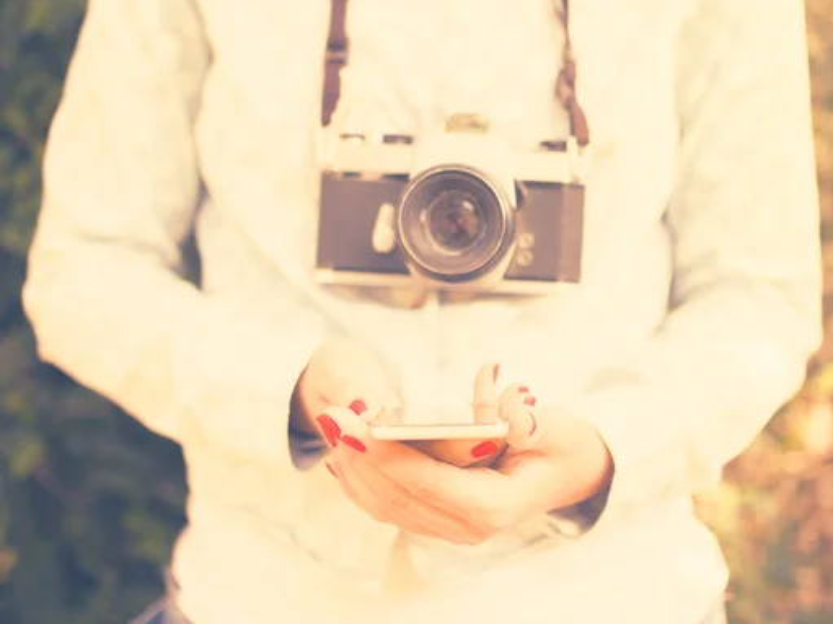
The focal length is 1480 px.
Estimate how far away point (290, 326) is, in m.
0.791
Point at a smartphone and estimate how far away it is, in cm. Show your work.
Position in the image: (434, 429)
Endpoints: (370, 426), (507, 430)
Apparent size = sqrt((507 - 370)^2 + (430 - 426)^2) = 137 px
Actual size: about 6.4 cm
Depth = focal length * actual size / apparent size = 1480 * 6.4 / 137 = 69.1 cm
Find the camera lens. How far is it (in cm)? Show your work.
Position in the image: (455, 224)
Endpoints: (403, 191), (504, 256)
Apparent size = sqrt((504 - 403)^2 + (256 - 191)^2) = 120 px
Actual size: about 6.4 cm
Depth = focal length * actual size / apparent size = 1480 * 6.4 / 120 = 78.9 cm
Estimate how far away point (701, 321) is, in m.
0.817
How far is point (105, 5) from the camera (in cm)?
83.4
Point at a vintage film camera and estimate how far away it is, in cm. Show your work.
Position in the image: (450, 212)
Endpoints: (320, 206), (581, 215)
Apparent size = sqrt((581 - 320)^2 + (215 - 206)^2) = 261 px
Actual size: about 14.2 cm
Depth = focal length * actual size / apparent size = 1480 * 14.2 / 261 = 80.5 cm
